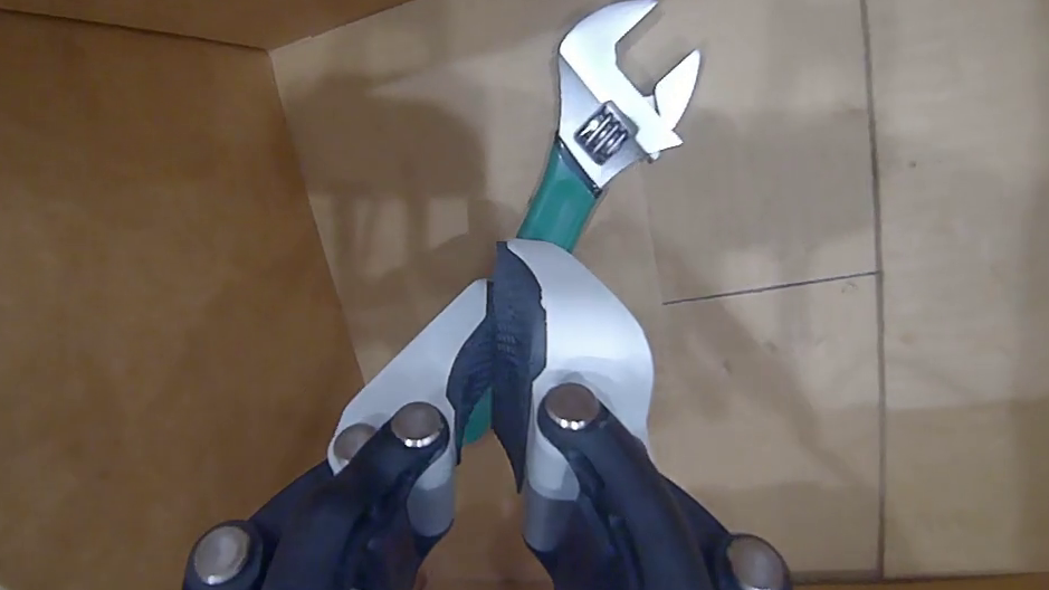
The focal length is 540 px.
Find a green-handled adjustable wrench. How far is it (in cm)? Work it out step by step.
Location: (612, 125)
Edges: (560, 113), (681, 140)
Span in pixels = sqrt((681 - 560)**2 + (140 - 113)**2) = 124 px
Actual span ~ 3.5 cm
Distance from the camera = focal length * actual span / span in pixels = 540 * 3.5 / 124 = 15.2 cm
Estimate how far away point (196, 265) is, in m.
0.14
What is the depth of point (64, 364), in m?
0.11
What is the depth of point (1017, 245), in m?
0.14
